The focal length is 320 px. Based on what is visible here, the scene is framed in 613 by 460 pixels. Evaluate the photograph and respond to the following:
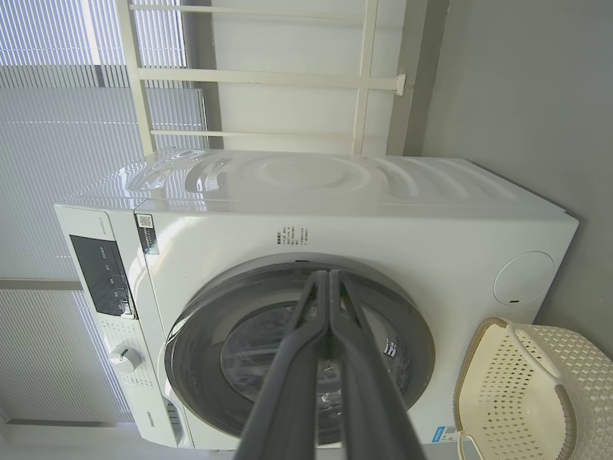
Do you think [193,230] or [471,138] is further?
[471,138]

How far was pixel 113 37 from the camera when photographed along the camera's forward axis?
104.1 cm

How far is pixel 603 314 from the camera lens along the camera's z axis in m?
0.44

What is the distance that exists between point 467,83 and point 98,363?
2.02 m

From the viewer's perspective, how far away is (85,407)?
174.7cm

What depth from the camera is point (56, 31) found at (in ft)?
3.36

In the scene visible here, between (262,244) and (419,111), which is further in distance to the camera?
(419,111)

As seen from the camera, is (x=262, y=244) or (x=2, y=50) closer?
(x=262, y=244)

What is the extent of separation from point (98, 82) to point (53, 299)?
39.18 inches

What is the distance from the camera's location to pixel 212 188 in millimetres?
507

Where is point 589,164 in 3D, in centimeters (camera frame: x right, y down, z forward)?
(44.7, -10.4, 46.5)

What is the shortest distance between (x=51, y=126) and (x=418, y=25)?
4.366ft

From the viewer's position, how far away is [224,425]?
0.55m

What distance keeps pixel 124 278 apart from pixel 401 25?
119.1 centimetres

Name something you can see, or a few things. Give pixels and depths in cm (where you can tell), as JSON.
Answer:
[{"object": "washing machine door", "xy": [218, 345]}, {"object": "blinds", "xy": [7, 159], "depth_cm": 117.4}]

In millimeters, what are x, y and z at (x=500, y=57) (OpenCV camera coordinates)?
(449, -401, 693)

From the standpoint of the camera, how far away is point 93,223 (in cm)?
44.2

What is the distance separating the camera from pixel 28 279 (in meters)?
1.38
